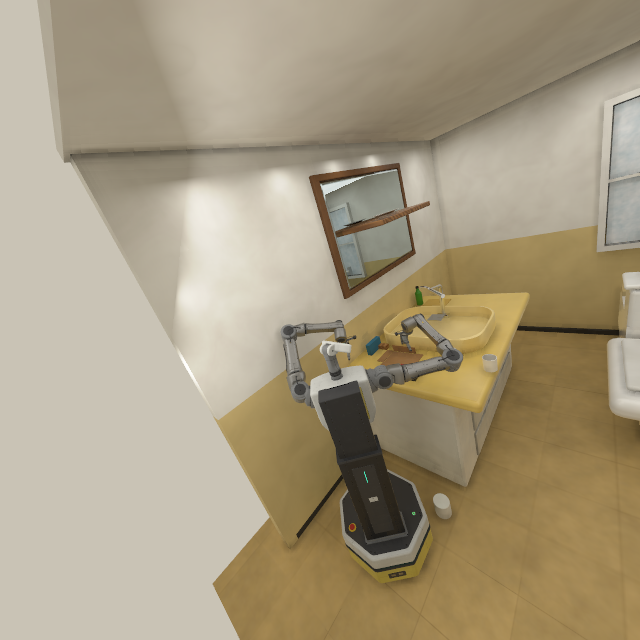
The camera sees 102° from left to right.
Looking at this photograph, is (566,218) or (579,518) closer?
(579,518)

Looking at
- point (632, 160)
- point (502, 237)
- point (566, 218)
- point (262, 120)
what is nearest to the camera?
point (262, 120)

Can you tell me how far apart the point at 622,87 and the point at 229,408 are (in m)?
3.898

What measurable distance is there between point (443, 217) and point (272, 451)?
342.0cm

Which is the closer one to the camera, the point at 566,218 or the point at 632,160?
the point at 632,160

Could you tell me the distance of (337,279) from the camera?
2.074m

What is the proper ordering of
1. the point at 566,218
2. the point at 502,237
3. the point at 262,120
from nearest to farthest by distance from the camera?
the point at 262,120 < the point at 566,218 < the point at 502,237

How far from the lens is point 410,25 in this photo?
913 millimetres

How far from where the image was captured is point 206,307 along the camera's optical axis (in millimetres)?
1374

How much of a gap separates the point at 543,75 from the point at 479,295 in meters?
1.808

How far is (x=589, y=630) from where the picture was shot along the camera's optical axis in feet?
3.802

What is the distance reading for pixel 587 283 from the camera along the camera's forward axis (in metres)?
2.755

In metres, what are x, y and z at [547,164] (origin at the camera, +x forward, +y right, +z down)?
(2.564, 2.277, -1.556)

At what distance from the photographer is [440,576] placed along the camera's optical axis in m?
1.467

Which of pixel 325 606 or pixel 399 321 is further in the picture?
pixel 399 321

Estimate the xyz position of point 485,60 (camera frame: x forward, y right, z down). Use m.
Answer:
(1.407, 0.909, -1.425)

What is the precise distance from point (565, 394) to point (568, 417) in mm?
292

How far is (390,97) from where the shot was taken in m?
1.476

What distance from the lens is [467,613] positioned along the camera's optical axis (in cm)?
131.2

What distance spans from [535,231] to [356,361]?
2554 mm

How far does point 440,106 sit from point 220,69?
6.118 feet

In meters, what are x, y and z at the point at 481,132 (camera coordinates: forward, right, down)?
(2.783, 1.754, -2.037)

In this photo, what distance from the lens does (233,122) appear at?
1173mm
